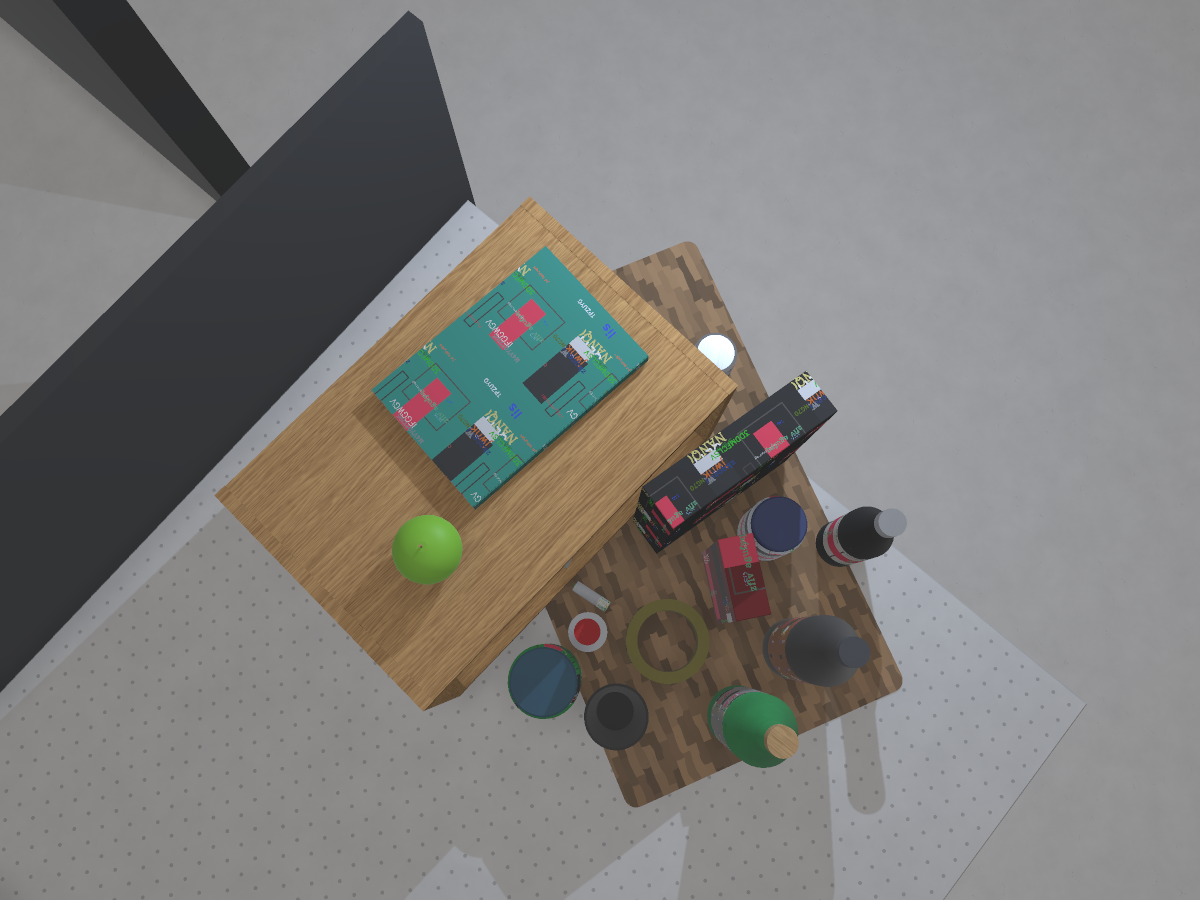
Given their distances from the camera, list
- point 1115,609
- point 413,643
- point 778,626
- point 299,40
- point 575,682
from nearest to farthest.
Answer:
1. point 413,643
2. point 575,682
3. point 778,626
4. point 1115,609
5. point 299,40

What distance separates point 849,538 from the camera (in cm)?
108.1

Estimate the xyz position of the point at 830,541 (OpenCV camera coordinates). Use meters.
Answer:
(0.280, 0.111, 1.151)

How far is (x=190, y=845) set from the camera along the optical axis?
115.8cm

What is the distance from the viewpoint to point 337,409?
100.4 cm

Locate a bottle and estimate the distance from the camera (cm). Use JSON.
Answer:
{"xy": [753, 725], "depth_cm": 96.1}

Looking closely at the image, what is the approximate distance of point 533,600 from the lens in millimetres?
1200

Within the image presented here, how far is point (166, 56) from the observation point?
1548 mm

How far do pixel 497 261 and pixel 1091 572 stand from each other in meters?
1.481

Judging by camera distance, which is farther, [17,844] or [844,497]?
[844,497]

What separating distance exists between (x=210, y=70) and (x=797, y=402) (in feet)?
5.835

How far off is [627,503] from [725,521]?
131 millimetres

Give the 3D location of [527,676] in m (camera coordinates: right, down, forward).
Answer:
(-0.083, 0.258, 1.078)

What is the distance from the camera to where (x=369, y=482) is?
3.242 ft

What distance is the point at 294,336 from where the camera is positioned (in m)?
1.187

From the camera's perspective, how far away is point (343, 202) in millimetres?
1066

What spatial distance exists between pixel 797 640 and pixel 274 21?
1.899 meters
